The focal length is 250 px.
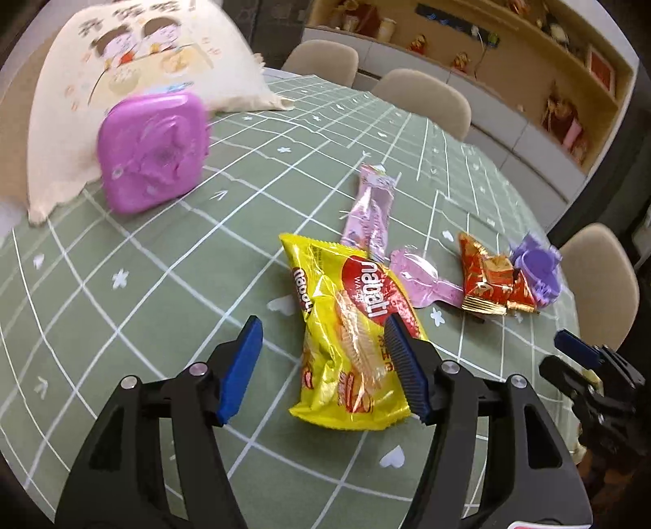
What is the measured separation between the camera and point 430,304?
0.17 m

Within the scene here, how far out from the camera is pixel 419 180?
0.918ft

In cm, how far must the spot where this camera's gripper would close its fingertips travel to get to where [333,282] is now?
2.4

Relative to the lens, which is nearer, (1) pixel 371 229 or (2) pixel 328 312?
(2) pixel 328 312

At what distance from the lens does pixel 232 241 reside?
158 millimetres

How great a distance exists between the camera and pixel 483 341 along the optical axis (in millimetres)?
156

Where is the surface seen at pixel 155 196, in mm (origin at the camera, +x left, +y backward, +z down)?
(122, -147, -46)

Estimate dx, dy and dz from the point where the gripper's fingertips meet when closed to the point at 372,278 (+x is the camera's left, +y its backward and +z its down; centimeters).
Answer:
(-2.9, -1.1, -2.4)

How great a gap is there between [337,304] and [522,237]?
0.33 meters

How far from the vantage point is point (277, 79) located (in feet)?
1.54

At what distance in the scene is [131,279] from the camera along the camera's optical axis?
0.397 ft

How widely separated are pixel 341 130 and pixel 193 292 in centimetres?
29.8

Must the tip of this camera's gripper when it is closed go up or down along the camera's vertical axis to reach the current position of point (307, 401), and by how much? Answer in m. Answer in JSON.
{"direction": "down", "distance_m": 0.030}

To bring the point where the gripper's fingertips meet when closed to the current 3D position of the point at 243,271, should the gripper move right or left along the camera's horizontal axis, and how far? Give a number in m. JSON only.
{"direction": "left", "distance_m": 0.048}

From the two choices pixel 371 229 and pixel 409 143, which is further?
pixel 409 143

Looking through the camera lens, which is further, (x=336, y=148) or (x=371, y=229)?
(x=336, y=148)

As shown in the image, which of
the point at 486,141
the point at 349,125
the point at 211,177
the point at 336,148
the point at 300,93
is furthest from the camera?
the point at 486,141

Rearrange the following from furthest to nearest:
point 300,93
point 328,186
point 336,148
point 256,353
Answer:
point 300,93 → point 336,148 → point 328,186 → point 256,353

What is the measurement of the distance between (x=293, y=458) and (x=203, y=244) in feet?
0.45

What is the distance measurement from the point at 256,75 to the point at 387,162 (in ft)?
0.76

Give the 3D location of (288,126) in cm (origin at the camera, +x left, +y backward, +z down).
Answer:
(4.5, -28.8, -17.1)

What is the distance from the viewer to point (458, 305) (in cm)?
16.6

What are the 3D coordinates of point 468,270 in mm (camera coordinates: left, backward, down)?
(-115, -174, 9)

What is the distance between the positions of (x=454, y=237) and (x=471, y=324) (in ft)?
0.32

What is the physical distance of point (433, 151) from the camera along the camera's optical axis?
373 millimetres

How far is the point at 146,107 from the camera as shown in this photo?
102 millimetres

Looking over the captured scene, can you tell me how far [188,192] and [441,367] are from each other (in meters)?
0.20
